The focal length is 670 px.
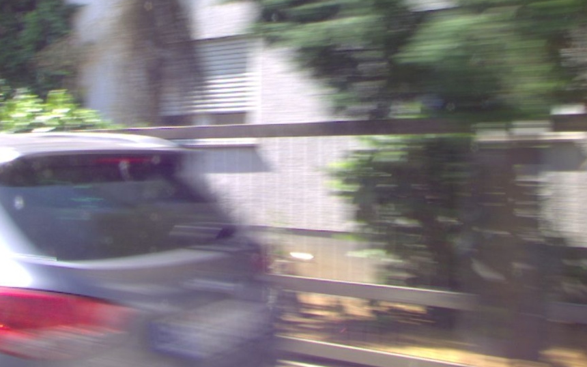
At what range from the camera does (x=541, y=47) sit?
394 cm

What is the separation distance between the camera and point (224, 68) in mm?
8033

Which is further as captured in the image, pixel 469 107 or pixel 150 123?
pixel 150 123

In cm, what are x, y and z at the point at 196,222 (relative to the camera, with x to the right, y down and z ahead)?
(-37, 14, 248)

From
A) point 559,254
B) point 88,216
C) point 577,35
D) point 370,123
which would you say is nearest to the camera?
point 88,216

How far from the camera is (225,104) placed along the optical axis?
7.99 m

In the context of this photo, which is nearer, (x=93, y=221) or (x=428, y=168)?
(x=93, y=221)

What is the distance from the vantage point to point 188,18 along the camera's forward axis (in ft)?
21.4

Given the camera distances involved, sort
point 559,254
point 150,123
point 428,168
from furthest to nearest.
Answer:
1. point 150,123
2. point 428,168
3. point 559,254

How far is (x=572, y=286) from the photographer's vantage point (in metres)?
6.20

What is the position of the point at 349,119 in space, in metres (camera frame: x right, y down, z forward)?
(0.36, -0.41, 4.46)

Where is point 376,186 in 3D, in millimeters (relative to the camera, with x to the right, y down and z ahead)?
(689, 19, 5807)

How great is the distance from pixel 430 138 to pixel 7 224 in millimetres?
3426

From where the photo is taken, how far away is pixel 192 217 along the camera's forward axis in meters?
2.47

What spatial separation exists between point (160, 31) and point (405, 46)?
2.71m

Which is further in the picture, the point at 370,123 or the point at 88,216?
the point at 370,123

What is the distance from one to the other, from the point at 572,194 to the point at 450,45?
3.27 meters

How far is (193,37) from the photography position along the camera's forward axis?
6533 mm

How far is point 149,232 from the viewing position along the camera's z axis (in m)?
2.40

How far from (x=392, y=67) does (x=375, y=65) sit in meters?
0.23

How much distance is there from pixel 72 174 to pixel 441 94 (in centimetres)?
265

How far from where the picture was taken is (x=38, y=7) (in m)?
10.2

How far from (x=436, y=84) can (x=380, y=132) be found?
2.15ft
